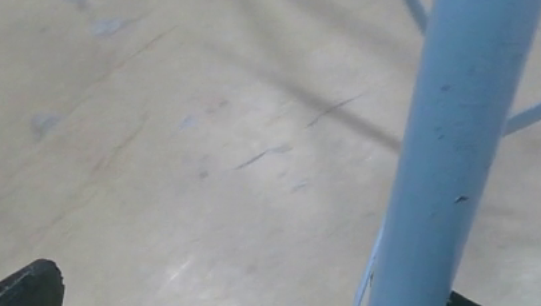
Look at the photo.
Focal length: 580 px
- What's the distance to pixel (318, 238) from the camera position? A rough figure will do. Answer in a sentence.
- From the viewpoint of this photo, pixel (318, 238) is 27 cm away.
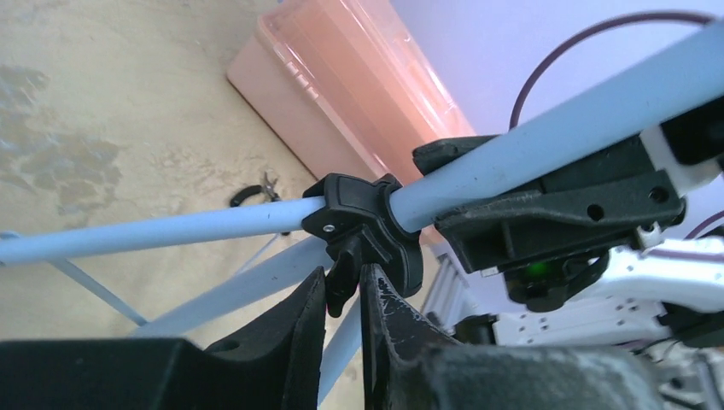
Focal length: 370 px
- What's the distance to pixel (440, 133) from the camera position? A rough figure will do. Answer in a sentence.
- From the viewpoint of this photo, pixel (440, 133) is 51 cm away.
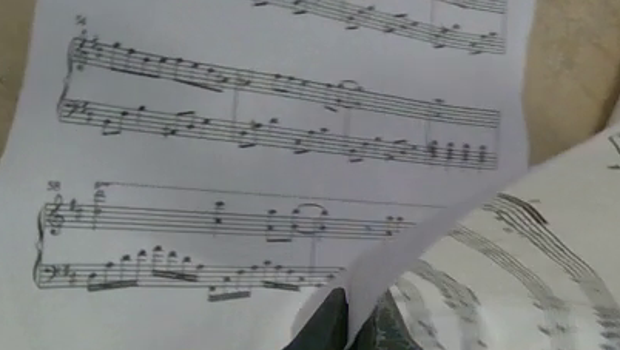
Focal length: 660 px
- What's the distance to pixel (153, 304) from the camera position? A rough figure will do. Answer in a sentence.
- From the viewpoint of this photo, pixel (153, 304) is 23 cm away.
